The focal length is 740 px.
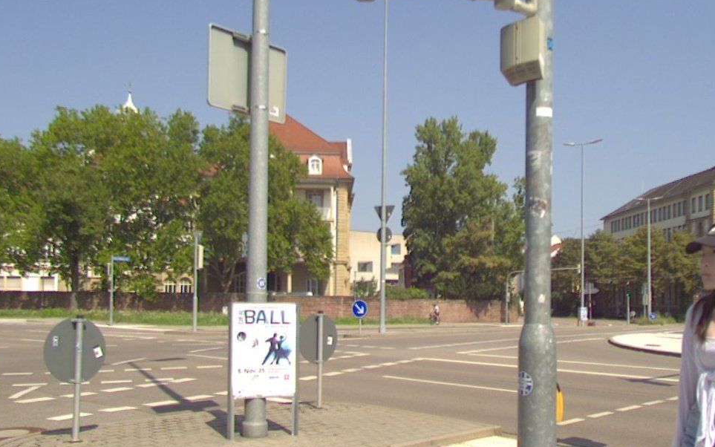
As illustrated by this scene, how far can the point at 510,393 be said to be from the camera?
439 inches

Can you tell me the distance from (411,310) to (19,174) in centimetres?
3868

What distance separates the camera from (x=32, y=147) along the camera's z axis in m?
65.6

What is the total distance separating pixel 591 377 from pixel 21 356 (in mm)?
14143

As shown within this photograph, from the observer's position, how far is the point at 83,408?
10023mm

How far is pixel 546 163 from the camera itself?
301 cm

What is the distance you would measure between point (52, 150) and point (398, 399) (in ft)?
203

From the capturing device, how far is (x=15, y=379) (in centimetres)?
1375

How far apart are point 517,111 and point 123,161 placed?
67141mm

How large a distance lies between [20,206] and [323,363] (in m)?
64.5

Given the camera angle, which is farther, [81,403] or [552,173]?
[81,403]

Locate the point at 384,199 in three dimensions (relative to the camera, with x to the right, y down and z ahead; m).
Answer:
(0.99, -0.83, 27.04)

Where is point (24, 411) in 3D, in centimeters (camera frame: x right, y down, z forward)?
(-440, 243, 974)

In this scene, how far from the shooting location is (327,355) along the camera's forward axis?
8.85m

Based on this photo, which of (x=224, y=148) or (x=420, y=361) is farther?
(x=224, y=148)

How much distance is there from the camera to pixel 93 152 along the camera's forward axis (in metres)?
65.8

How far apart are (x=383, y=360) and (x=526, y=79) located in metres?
14.6

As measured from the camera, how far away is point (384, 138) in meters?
27.3

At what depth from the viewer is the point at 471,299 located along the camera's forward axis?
74.9 meters

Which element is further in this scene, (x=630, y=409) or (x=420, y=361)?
(x=420, y=361)

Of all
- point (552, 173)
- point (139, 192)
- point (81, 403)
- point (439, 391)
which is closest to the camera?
point (552, 173)

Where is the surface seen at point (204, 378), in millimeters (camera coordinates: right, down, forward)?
(-2849, 2811, 13720)

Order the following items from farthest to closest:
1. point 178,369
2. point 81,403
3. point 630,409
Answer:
1. point 178,369
2. point 81,403
3. point 630,409
